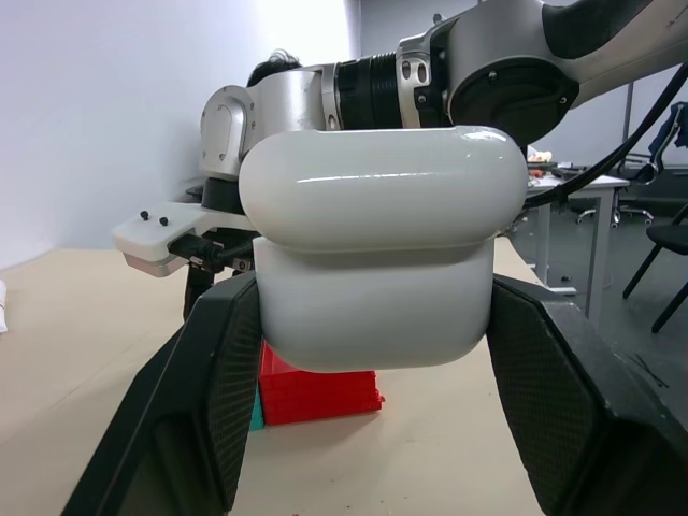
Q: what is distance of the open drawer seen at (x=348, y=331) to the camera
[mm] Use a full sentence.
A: I can't see the open drawer here.
Q: Guess how far the case seen at (x=376, y=269) is from the lens. [mm] Use a full sentence.
A: In this image, the depth of the case seen at (x=376, y=269) is roughly 83 mm.
